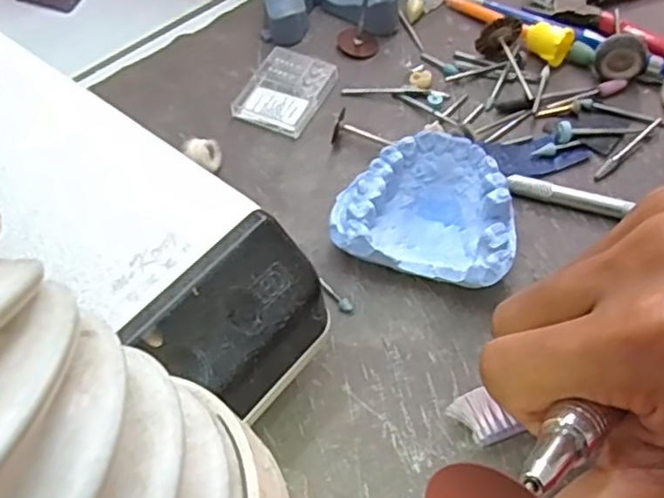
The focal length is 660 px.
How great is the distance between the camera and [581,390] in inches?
5.89

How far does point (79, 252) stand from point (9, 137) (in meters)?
0.054

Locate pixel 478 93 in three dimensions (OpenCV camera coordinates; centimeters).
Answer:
(7.2, -7.5, 31.6)

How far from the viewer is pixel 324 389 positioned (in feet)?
0.770

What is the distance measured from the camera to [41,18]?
357mm

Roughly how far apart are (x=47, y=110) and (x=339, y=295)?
117 millimetres

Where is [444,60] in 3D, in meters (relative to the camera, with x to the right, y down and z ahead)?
(0.057, -0.093, 0.326)

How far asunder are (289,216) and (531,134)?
0.119 metres

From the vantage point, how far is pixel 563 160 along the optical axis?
0.289 meters

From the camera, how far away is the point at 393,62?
32.8 cm

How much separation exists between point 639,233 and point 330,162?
161mm

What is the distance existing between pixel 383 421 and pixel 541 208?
11.7 centimetres

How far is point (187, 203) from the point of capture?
19.9 cm

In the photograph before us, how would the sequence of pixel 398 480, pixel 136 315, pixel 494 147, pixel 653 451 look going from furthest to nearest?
1. pixel 494 147
2. pixel 398 480
3. pixel 136 315
4. pixel 653 451

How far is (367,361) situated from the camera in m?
0.240

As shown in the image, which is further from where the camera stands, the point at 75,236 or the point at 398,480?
the point at 398,480

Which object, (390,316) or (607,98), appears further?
(607,98)

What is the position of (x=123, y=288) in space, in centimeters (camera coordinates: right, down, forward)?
(-5.5, 1.1, 18.2)

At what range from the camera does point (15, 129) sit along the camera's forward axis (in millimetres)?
218

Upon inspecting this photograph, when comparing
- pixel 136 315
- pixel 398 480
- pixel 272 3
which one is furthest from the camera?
pixel 272 3

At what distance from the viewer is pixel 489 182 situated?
9.84 inches

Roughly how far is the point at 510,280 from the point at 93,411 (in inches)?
8.11

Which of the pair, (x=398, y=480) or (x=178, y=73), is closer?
(x=398, y=480)
